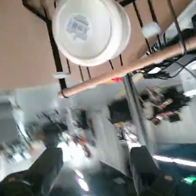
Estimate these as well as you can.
Give your best guess for how wide the small printed label at (79, 26) is. [cm] Digits only.

3.2

The small printed label at (79, 26) is how far from the camera? [cm] Digits only.

18.5

